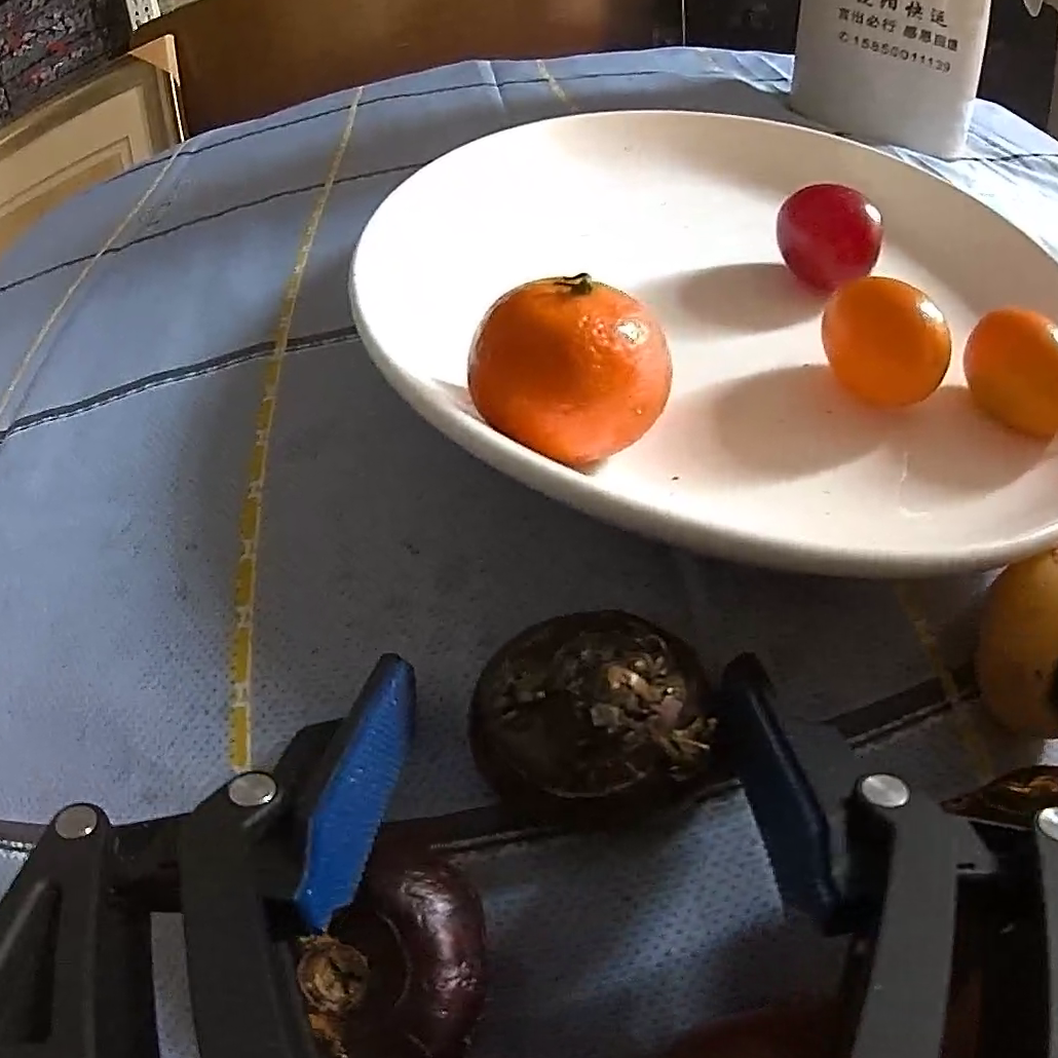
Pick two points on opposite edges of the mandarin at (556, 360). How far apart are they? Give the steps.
Actual span ≈ 4.4 cm
Endpoints: (480, 322), (662, 413)
Span in the image = √((662 - 480)² + (413 - 322)²) = 203 px
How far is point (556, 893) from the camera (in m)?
0.102
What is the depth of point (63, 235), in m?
0.319
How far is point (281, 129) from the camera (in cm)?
39.0
